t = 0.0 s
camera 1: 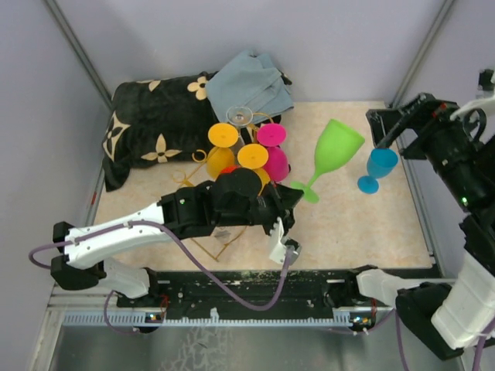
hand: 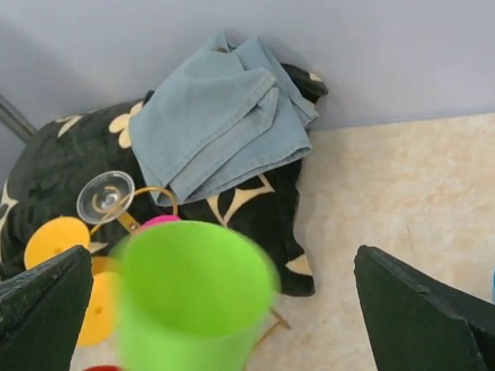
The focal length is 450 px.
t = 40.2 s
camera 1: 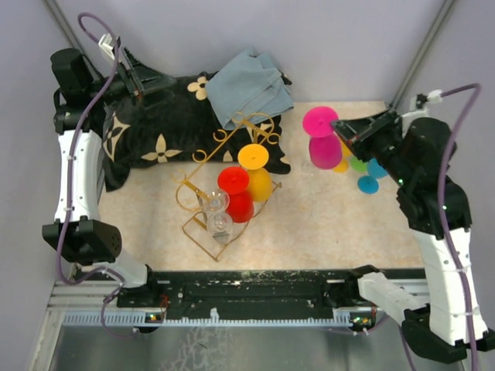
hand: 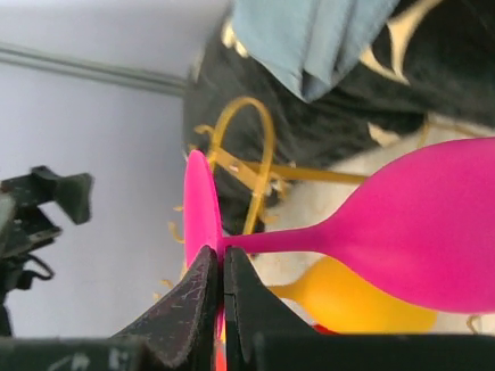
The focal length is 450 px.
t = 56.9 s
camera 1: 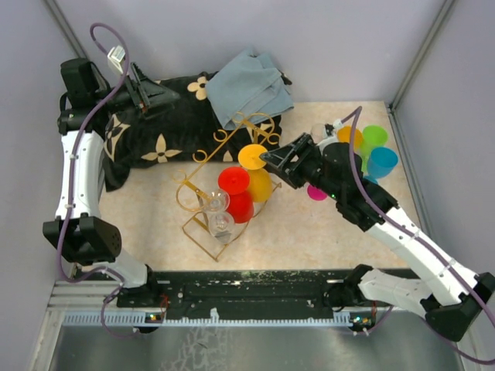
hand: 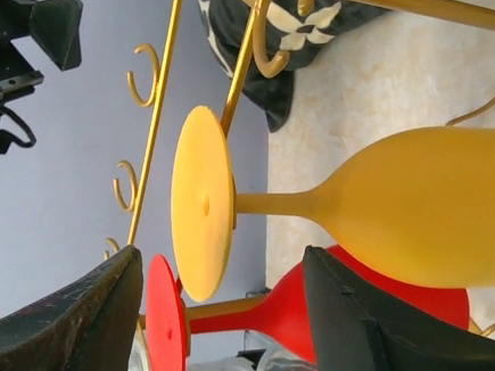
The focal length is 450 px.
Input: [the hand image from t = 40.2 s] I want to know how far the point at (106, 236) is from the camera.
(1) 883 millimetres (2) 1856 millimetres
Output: 1
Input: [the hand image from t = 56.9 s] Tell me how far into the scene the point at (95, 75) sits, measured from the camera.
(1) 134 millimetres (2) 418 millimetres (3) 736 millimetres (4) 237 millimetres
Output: 3
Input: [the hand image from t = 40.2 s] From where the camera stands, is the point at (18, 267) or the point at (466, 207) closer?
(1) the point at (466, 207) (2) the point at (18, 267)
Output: 1
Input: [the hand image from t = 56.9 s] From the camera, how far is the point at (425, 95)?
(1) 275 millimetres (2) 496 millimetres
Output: 2
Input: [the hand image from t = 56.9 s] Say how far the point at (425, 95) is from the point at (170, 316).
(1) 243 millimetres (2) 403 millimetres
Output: 2
